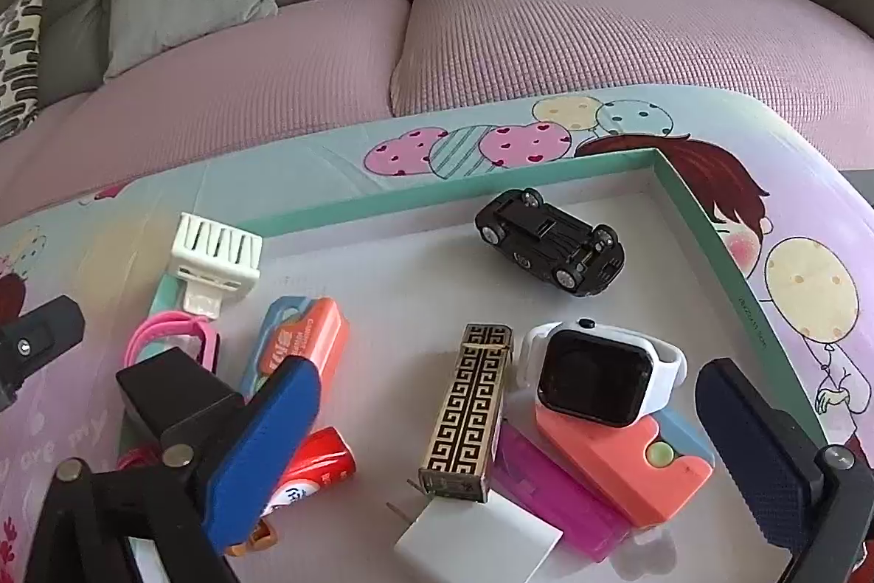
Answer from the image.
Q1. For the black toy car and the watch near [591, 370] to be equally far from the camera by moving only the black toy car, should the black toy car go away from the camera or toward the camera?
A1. toward the camera

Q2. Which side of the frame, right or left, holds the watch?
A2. right

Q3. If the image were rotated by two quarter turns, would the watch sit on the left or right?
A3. left

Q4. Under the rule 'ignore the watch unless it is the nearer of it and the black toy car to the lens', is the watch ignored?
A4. no

